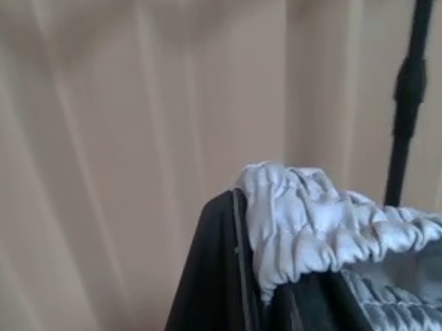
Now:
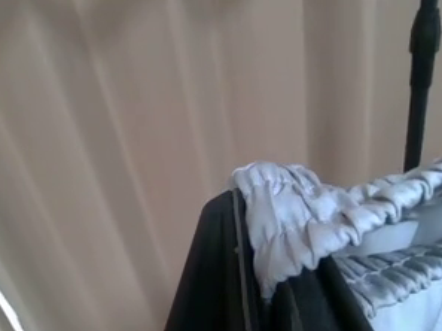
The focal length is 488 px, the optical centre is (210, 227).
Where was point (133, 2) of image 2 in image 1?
[101, 25]
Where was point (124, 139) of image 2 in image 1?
[86, 167]
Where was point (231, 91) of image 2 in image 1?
[204, 121]
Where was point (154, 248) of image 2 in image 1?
[114, 280]
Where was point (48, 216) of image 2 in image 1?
out of view
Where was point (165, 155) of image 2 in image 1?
[131, 186]
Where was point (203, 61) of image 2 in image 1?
[175, 90]
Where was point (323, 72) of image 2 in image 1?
[301, 106]
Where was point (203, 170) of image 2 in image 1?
[170, 203]
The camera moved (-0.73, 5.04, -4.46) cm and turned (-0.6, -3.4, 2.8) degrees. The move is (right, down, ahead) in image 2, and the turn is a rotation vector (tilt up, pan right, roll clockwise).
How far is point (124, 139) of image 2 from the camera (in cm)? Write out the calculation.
Match in image 1: (86, 167)
Lens distortion: small
Without the rotation = (86, 167) rotated by (0.6, 3.4, -2.8) degrees = (113, 168)
Parallax in y = 168 - 139 = 29 px
Pixels from centre = 168 - 227 = -59 px
Depth = (focal length * move down - pixels from centre * move ahead) / parallax = (488 * 5.04 - (-59) * (-4.46)) / 29 = (2459.52 - 263.14) / 29 = 2196.38 / 29 = 75.7 cm
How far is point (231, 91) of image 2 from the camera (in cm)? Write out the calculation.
Match in image 1: (204, 121)
Lens distortion: small
Without the rotation = (204, 121) rotated by (0.6, 3.4, -2.8) degrees = (228, 115)
Parallax in y = 115 - 91 = 24 px
Pixels from centre = 115 - 227 = -112 px
Depth = (focal length * move down - pixels from centre * move ahead) / parallax = (488 * 5.04 - (-112) * (-4.46)) / 24 = (2459.52 - 499.52) / 24 = 1960 / 24 = 81.7 cm
